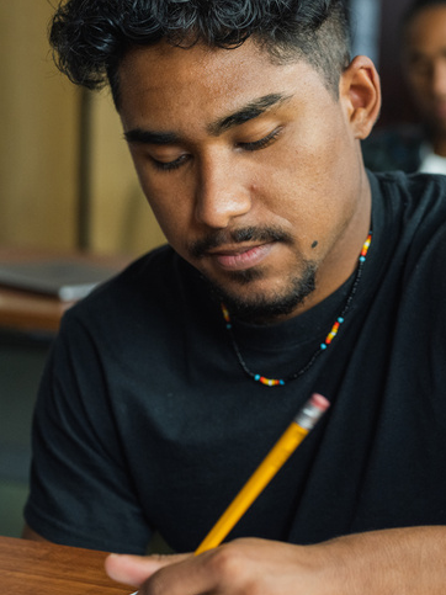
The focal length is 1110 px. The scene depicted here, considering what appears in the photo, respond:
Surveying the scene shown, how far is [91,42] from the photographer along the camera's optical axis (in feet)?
3.36

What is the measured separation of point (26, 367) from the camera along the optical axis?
2425 mm

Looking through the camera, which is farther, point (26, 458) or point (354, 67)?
point (26, 458)

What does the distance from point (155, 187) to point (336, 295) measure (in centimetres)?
22

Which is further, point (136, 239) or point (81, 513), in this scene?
point (136, 239)

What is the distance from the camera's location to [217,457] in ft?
3.57

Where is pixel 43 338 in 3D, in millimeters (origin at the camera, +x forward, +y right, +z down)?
(2368, -382, 87)

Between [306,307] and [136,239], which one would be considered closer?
[306,307]

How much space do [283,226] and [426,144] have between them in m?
2.20

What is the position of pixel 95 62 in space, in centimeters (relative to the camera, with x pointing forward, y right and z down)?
(105, -12, -22)

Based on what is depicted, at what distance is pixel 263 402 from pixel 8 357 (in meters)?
1.49

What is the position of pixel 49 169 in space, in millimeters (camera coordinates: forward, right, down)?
(4442, -692, -512)

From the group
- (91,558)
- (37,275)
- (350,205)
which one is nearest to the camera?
(91,558)

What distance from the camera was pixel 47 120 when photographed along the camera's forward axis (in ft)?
14.5

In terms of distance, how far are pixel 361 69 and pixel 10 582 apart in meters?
0.58

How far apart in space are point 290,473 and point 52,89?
139 inches

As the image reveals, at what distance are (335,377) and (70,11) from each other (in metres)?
0.44

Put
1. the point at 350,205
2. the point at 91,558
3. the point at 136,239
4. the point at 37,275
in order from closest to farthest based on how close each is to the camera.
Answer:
the point at 91,558
the point at 350,205
the point at 37,275
the point at 136,239

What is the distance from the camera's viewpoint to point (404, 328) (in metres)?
1.05

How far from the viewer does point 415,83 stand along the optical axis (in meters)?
3.20

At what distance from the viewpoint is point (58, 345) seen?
46.2 inches

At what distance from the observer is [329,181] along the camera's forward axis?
3.35 ft

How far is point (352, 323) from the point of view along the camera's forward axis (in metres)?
1.09
